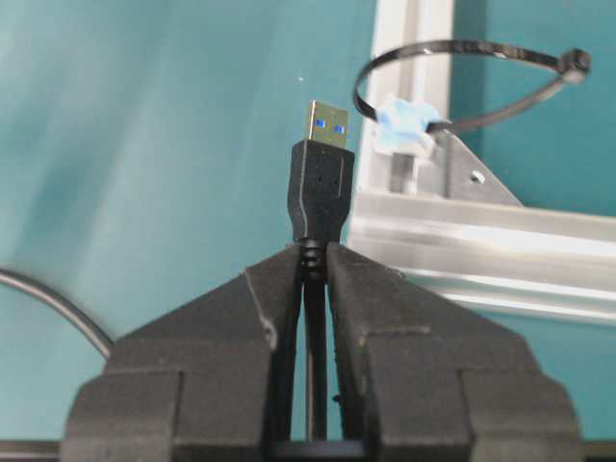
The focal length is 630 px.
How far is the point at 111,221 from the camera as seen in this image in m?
0.244

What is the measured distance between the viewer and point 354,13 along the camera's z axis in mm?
285

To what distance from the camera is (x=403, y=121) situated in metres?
0.219

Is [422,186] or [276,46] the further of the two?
[276,46]

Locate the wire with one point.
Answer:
(320, 196)

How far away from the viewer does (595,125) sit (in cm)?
26.5

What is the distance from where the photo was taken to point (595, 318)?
223 mm

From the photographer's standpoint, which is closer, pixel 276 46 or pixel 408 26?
pixel 408 26

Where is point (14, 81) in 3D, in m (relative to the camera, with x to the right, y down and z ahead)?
(-0.125, -0.068, 0.269)

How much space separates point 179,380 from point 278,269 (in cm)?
5.2

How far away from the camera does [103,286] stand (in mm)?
234

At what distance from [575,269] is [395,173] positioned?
6.8 centimetres

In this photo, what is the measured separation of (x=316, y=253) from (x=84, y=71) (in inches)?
7.01

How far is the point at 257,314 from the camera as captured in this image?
104mm

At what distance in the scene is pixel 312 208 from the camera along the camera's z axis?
0.481 ft

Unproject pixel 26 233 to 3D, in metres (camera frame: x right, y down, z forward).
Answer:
(-0.107, -0.002, 0.242)

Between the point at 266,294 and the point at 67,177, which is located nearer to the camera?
the point at 266,294

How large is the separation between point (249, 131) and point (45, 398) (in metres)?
0.128
